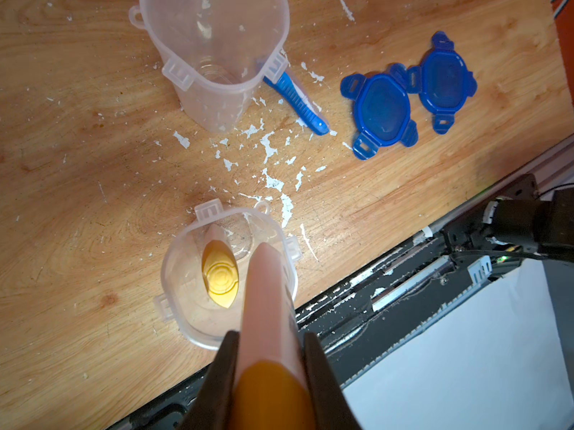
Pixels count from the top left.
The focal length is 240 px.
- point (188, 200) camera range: 26.0 cm
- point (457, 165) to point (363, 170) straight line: 16.2 cm
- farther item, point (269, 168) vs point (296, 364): point (269, 168)
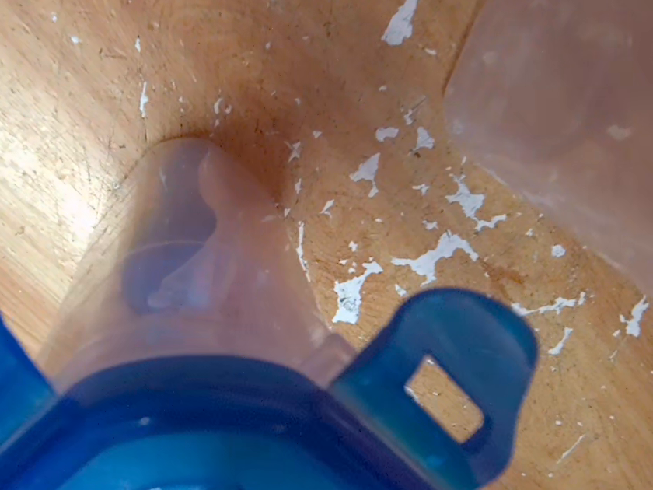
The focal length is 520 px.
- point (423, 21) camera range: 20.6 cm
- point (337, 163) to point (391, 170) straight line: 2.2 cm
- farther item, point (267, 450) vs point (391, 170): point (391, 170)
